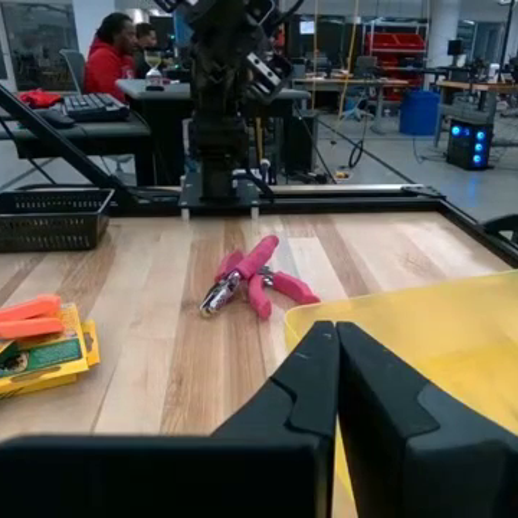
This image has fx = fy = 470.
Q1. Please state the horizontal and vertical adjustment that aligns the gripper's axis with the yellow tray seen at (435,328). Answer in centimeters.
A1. 11.0 right, 13.6 down

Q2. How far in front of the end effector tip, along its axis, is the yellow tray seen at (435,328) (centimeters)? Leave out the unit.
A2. 25.3

